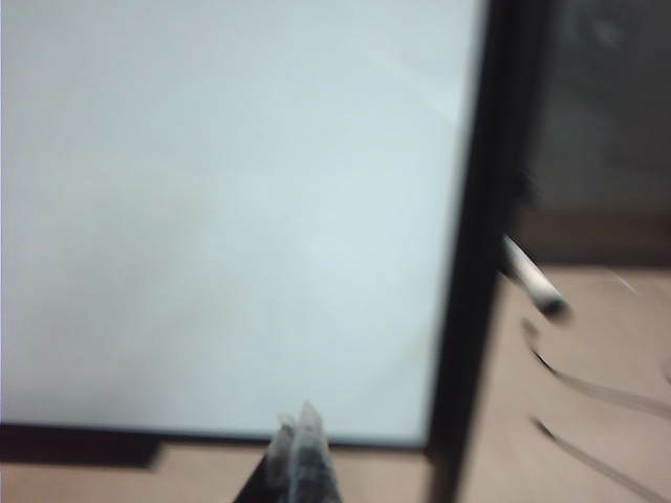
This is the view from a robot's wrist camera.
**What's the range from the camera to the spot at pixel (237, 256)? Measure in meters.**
That's 0.32 meters.

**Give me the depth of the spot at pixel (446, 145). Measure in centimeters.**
I'd say 29 centimeters.

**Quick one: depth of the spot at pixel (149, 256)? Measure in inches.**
Roughly 13 inches.

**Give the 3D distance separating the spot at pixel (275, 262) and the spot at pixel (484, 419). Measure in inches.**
approx 47 inches

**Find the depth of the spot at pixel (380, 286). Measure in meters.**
The depth is 0.33 meters.

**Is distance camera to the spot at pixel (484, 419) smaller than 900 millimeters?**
No.

